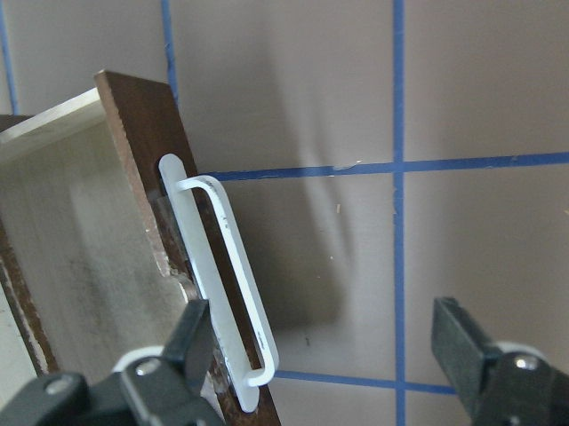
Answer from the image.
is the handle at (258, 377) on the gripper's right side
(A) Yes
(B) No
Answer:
B
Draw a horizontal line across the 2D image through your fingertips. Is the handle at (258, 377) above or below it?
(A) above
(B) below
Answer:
B
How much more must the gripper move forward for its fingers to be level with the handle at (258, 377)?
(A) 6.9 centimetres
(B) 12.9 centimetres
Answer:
B
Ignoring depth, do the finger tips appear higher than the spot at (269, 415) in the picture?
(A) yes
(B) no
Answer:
A
